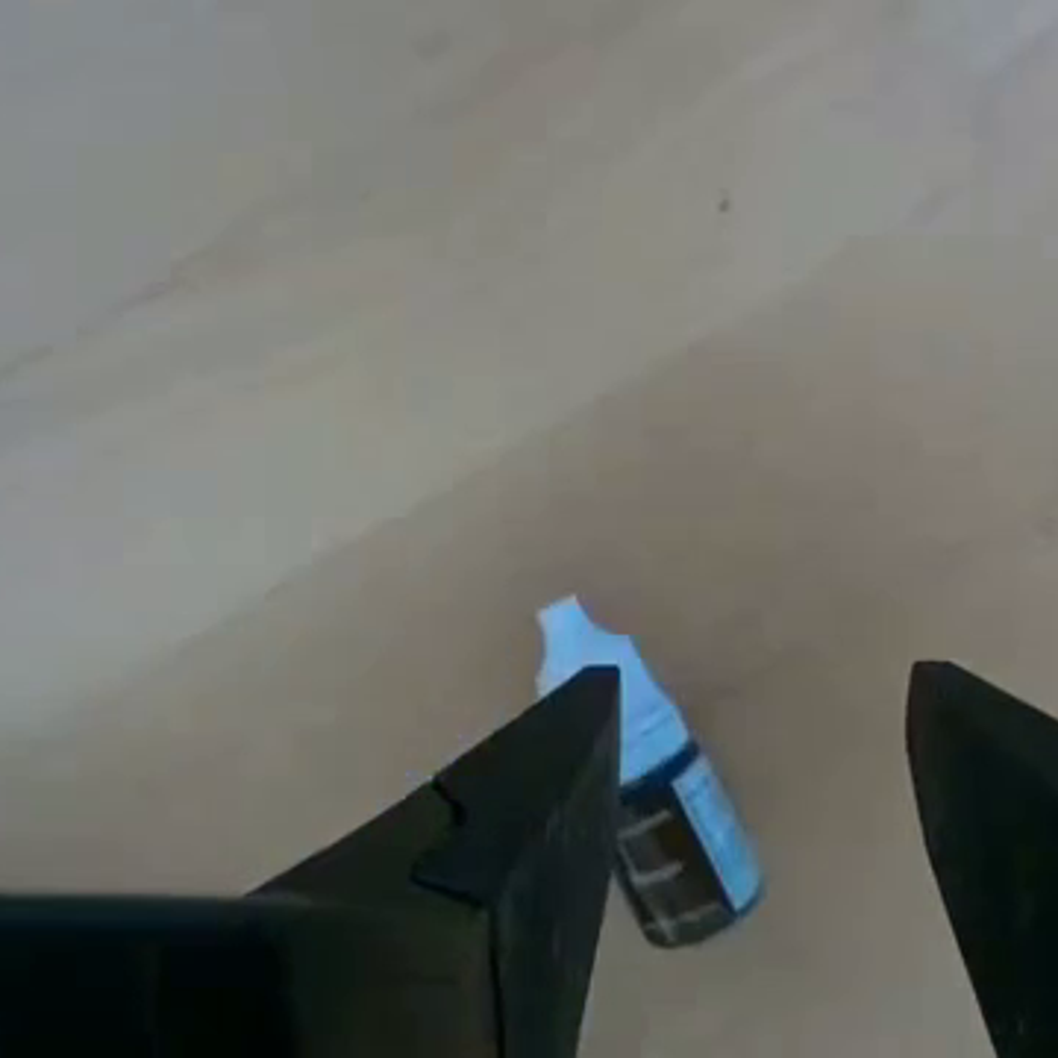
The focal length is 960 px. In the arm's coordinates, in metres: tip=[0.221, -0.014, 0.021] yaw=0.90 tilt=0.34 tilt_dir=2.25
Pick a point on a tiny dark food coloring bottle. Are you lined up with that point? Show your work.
Tiny dark food coloring bottle: at (683, 847)
Where the gripper would land: (702, 663)
Offset right in the picture ≈ -0.005 m
Offset up in the picture ≈ -0.023 m
Picture right, in the arm's axes = (cos(yaw), sin(yaw)) = (cos(0.90), sin(0.90)) = (0.622, 0.783)
Picture up, in the arm's axes = (-sin(yaw), cos(yaw)) = (-0.783, 0.622)
Move = offset right · picture right + offset up · picture up = -0.005 · (0.622, 0.783) + (-0.023) · (-0.783, 0.622) = (0.015, -0.018) m
Goal = tip + move = (0.221, -0.014) + (0.015, -0.018) = (0.236, -0.032) m
Distance to move = √(0.015² + (-0.018)²) = 0.023 m
Lined up (within 0.02 m)? 0.023 ≥ 0.02, so no
